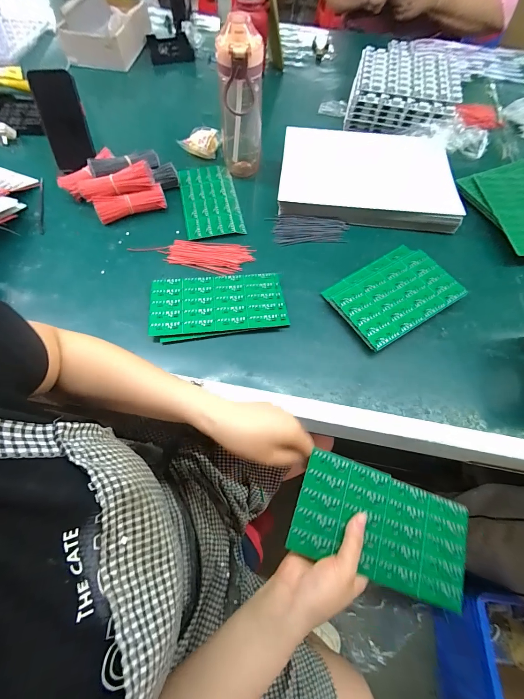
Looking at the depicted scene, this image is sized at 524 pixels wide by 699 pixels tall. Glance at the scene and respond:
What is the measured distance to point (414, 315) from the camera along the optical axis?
1.446 feet

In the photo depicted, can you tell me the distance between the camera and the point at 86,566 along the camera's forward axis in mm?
199

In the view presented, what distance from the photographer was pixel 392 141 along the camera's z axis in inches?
24.58

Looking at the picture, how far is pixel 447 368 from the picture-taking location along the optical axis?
1.452ft

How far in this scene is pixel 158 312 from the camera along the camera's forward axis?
1.453 ft

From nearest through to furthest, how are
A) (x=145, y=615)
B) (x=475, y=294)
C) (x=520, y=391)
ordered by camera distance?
(x=145, y=615) → (x=520, y=391) → (x=475, y=294)

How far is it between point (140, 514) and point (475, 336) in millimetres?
508

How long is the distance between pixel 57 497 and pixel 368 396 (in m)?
0.36

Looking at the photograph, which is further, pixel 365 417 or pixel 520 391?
pixel 520 391

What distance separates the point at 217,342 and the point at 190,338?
0.04m

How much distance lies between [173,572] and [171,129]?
1.02 m

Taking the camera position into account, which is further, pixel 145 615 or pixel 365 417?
pixel 365 417

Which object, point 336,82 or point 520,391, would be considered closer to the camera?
point 520,391

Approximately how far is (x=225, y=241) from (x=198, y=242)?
0.153 feet

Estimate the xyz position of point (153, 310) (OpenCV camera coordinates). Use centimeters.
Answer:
(-16.3, -5.8, 44.5)

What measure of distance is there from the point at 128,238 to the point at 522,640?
54.33 inches

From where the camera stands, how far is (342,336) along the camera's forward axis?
0.45 meters

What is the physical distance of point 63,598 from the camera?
18.0 centimetres

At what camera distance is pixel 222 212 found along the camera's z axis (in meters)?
0.55

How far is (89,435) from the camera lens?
25.0 cm

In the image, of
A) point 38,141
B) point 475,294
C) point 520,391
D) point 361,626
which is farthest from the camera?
point 361,626

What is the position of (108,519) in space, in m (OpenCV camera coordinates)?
(-0.109, 0.121, 0.211)

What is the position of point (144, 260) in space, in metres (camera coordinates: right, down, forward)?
(-0.200, -0.151, 0.502)
